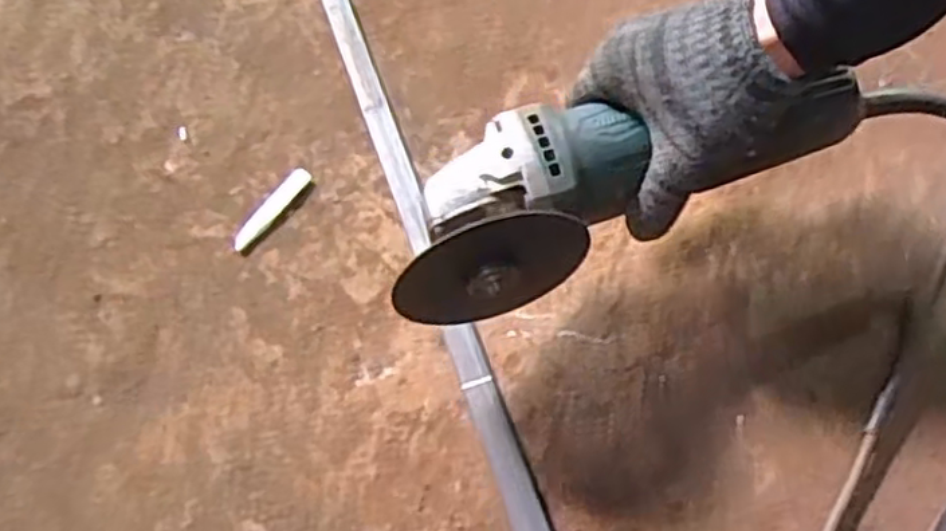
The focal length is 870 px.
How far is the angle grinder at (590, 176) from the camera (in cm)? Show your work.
Edges: (392, 306), (847, 70)
Real size ≈ 27.4 cm
Apparent size = sqrt((847 - 392)^2 + (306 - 70)^2) = 513 px
Distance from the camera = focal length * real size / apparent size = 870 * 27.4 / 513 = 46.5 cm
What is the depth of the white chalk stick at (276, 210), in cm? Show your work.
Edges: (307, 170), (234, 250)
Real size ≈ 7.0 cm
Apparent size = sqrt((307 - 234)^2 + (250 - 170)^2) = 108 px
Distance from the camera = focal length * real size / apparent size = 870 * 7.0 / 108 = 56.4 cm
